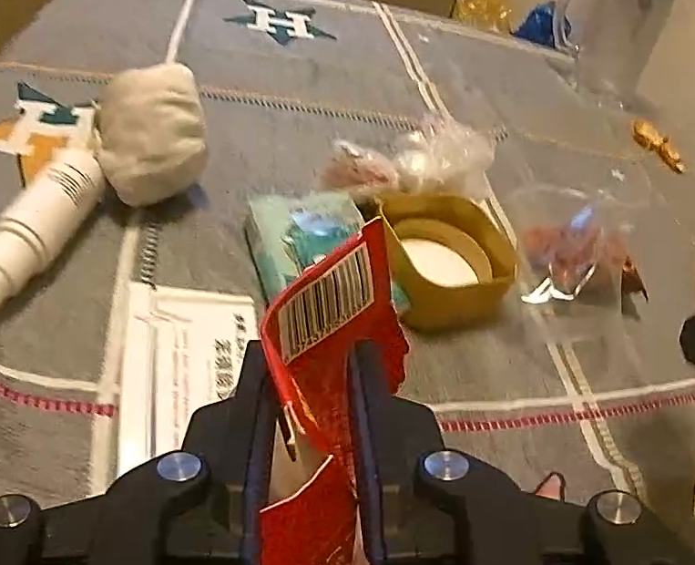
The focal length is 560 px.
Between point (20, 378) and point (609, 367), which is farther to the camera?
point (609, 367)

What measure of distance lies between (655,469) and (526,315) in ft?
0.353

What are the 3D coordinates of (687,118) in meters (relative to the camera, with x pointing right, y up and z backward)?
(0.515, 0.226, -0.702)

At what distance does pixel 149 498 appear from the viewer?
2.92 inches

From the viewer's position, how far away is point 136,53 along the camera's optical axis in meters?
0.371

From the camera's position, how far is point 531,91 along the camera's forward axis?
0.519 m

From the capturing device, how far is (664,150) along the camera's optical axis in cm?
50.2

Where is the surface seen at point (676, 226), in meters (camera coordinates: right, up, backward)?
(0.276, 0.038, -0.409)

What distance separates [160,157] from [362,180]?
10.5 cm

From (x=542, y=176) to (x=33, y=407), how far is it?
0.363 meters

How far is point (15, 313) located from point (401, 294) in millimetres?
163

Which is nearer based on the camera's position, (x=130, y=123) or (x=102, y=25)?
(x=130, y=123)

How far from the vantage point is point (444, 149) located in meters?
0.295

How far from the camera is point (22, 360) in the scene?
18.7cm

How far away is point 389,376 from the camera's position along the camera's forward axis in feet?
0.395

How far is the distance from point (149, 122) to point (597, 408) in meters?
0.252

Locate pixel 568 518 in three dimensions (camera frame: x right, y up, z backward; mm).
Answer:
(34, -37, -76)

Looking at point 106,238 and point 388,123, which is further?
point 388,123

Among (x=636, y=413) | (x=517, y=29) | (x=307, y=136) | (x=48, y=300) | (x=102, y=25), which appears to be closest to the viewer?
(x=48, y=300)

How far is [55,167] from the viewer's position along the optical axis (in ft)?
0.738

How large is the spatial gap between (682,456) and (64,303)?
30.1cm

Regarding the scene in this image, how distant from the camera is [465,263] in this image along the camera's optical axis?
295mm

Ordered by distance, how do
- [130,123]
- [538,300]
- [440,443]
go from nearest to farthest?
1. [440,443]
2. [130,123]
3. [538,300]
